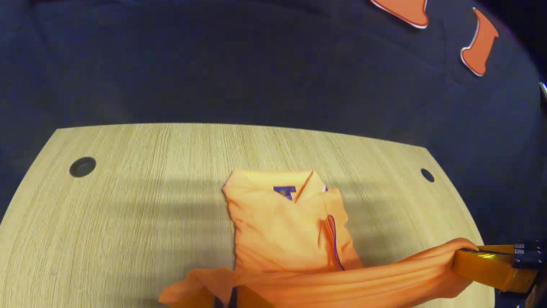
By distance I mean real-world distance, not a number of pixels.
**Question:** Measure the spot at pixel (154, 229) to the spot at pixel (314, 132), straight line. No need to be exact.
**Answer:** Roughly 46 cm

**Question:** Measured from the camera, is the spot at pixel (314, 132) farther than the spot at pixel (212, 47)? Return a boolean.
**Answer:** True

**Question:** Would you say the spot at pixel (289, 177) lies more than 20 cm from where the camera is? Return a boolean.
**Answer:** True

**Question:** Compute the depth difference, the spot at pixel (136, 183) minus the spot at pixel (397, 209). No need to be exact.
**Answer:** Roughly -11 cm

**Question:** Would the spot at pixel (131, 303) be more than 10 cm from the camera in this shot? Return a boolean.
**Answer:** True

